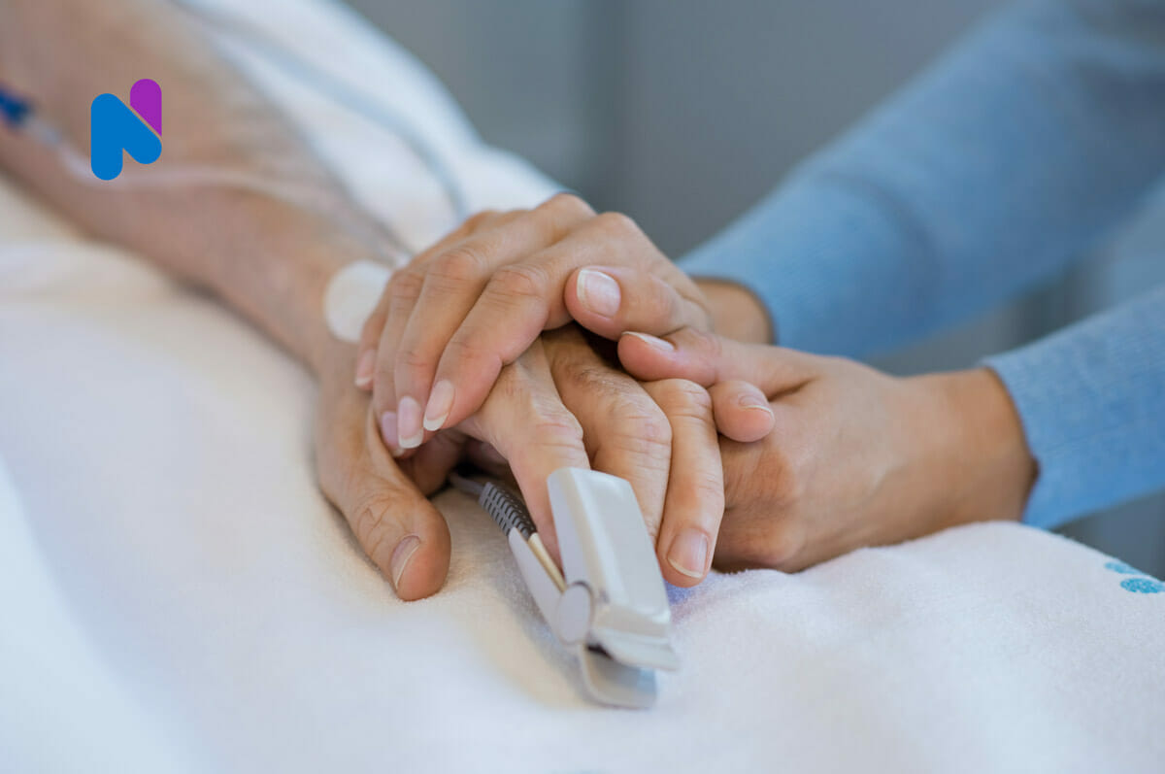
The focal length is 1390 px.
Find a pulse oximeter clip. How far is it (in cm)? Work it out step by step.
Position in the image: (592, 580)
Edges: (548, 477), (652, 703)
Size in the image = √((652 − 548)² + (703 − 477)²) = 249 px
Actual size ≈ 5.3 cm
Distance from the camera = focal length × actual size ÷ size in the image = 1390 × 5.3 ÷ 249 = 29.6 cm
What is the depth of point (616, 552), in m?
0.296
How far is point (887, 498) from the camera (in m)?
0.378
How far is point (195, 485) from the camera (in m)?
0.363
